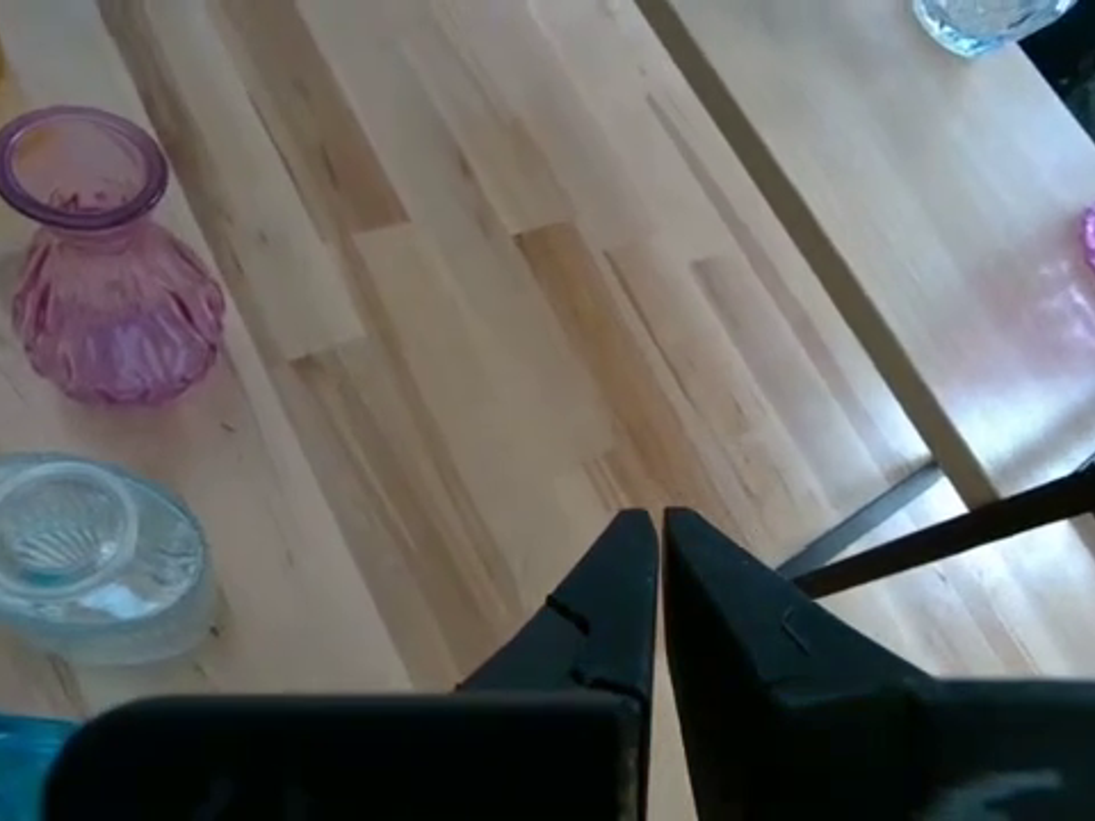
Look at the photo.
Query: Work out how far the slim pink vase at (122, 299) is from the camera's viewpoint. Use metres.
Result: Roughly 0.215 metres
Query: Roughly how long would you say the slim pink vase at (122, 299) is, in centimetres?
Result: Roughly 9.5 centimetres
